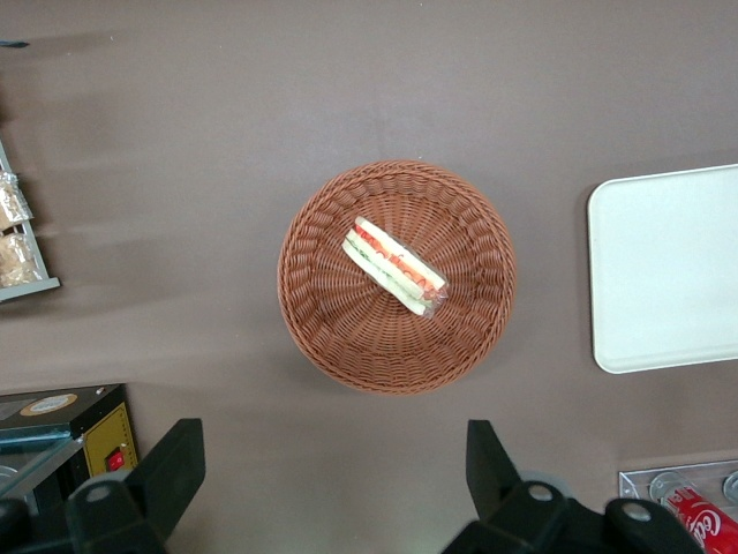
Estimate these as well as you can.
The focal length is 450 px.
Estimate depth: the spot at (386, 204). The camera is 574 mm from the spot at (386, 204).
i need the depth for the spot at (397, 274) Around 497 mm.
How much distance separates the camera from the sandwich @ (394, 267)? Around 502 mm.
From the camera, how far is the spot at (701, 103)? Its depth is about 566 mm.
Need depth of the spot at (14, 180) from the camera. Close to 568 mm.
